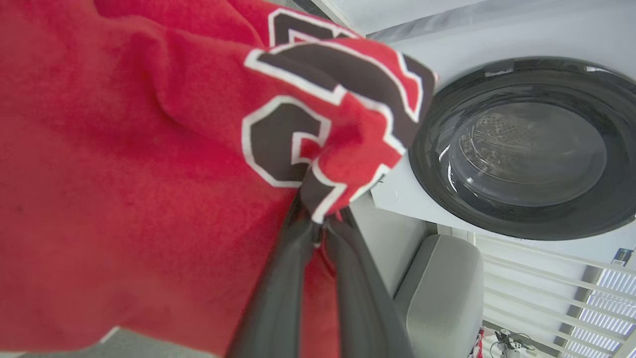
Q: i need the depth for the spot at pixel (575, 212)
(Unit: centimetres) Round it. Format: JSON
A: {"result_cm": 49}
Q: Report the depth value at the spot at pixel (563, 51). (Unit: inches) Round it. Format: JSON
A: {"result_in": 14}
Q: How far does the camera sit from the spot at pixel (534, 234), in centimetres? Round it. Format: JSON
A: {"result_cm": 54}
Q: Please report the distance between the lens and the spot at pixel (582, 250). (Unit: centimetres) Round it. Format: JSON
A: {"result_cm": 55}
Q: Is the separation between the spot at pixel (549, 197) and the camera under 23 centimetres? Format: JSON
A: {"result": false}
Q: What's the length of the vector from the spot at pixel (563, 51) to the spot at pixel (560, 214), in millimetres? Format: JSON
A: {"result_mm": 351}
